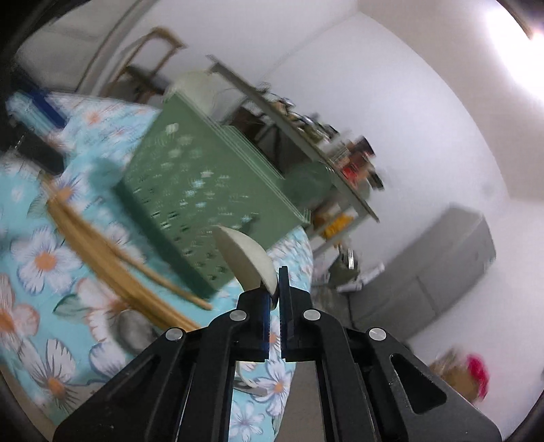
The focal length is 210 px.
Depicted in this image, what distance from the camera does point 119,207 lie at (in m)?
0.187

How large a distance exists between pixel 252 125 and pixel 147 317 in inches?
68.33

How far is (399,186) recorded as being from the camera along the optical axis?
74.14 inches

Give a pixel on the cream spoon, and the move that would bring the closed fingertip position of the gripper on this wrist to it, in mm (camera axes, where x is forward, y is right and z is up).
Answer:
(248, 258), offset (-16, -17, 17)

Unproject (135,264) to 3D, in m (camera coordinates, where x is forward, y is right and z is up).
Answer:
(0.165, -0.136, -0.038)

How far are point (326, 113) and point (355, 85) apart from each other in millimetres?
494

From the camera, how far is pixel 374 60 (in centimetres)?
162.7

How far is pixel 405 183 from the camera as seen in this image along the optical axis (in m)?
1.858

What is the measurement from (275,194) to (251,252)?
72 mm

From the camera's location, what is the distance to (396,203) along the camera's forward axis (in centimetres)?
192.6

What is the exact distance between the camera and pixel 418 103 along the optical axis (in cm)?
162.2

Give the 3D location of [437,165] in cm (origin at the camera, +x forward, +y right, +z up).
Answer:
(171.3, 172.5, 63.5)

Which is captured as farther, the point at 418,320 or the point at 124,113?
the point at 418,320

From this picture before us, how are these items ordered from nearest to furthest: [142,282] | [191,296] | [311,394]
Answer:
[142,282] → [191,296] → [311,394]

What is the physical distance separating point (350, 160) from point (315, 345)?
1331 millimetres

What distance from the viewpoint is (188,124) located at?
168 millimetres

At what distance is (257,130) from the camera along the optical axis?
1779 millimetres

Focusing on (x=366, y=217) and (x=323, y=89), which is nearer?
(x=366, y=217)
